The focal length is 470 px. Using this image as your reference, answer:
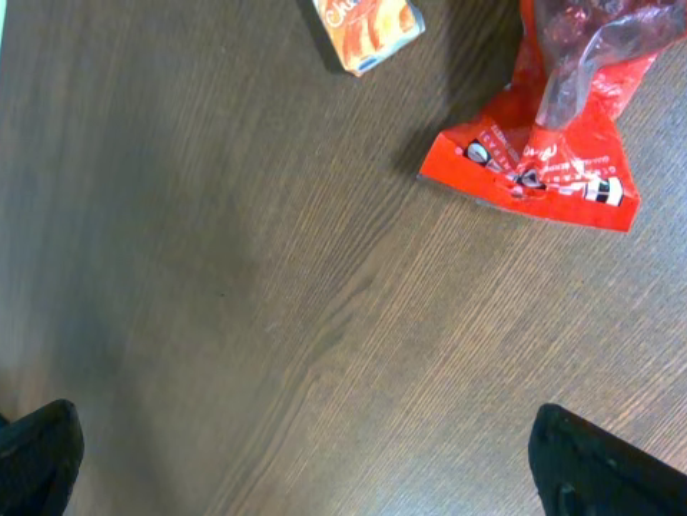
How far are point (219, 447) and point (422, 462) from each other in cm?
19.3

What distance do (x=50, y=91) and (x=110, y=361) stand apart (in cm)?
27.2

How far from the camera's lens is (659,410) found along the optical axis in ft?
1.007

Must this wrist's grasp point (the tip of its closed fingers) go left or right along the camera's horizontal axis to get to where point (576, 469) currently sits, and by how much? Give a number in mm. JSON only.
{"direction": "right", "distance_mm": 48}

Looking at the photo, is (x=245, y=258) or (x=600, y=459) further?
(x=245, y=258)

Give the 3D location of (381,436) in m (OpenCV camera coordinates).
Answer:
(0.030, 0.142, 0.374)

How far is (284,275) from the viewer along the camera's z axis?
1.223ft

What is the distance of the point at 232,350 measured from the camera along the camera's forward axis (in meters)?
0.405

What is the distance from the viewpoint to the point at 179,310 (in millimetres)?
416

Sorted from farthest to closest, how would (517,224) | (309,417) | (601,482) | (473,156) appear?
(309,417) → (517,224) → (473,156) → (601,482)

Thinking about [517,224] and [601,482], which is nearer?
[601,482]

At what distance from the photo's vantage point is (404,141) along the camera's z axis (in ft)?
1.054

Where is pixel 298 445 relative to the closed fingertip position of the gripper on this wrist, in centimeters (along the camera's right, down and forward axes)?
(-3.1, 12.9, 30.9)

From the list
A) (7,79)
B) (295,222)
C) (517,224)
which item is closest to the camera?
(517,224)

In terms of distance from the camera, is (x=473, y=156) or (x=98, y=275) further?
(x=98, y=275)

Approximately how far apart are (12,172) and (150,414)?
291 millimetres

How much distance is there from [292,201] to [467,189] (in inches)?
5.27

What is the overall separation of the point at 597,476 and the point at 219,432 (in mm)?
407

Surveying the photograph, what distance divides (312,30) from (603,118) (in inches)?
7.61

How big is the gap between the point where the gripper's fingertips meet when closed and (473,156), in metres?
0.219

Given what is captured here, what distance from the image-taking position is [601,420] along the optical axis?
0.319 meters

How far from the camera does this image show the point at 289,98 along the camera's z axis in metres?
0.341

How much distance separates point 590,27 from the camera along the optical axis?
22.3cm

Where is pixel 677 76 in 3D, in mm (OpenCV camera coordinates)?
(182, -99, 268)

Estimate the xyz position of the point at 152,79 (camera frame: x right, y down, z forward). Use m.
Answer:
(-0.161, -0.150, 0.376)

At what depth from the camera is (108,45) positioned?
38.3 cm

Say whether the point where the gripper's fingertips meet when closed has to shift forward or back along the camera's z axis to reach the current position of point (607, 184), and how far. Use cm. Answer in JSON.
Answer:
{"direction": "forward", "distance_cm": 16.1}
